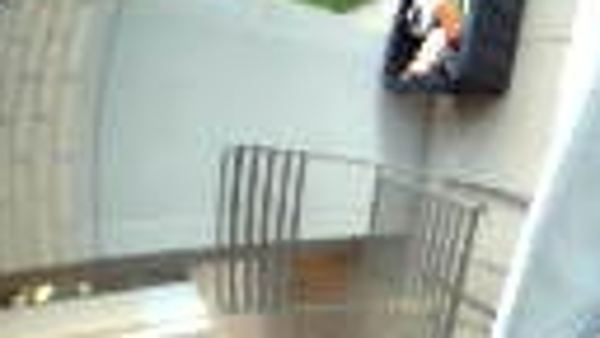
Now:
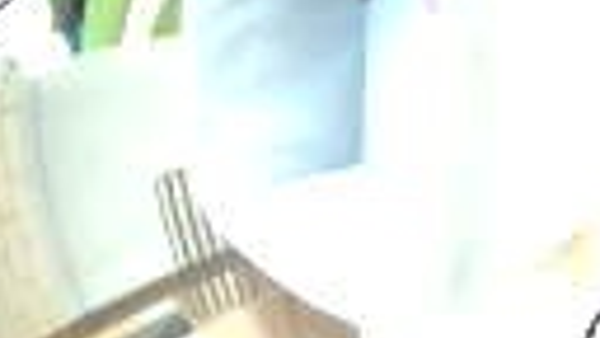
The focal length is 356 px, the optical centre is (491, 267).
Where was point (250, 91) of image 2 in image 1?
[594, 237]
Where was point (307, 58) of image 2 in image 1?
out of view
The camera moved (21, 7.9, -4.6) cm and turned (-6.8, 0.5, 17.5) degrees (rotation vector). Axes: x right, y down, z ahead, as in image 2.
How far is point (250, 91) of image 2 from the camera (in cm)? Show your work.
Same point in image 1: (594, 237)
Lens distortion: too large to triangulate
Estimated depth ≈ 20.8 cm
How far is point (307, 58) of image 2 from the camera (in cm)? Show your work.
Same point in image 1: out of view, so can't triangulate
Estimated depth ≈ 23.1 cm
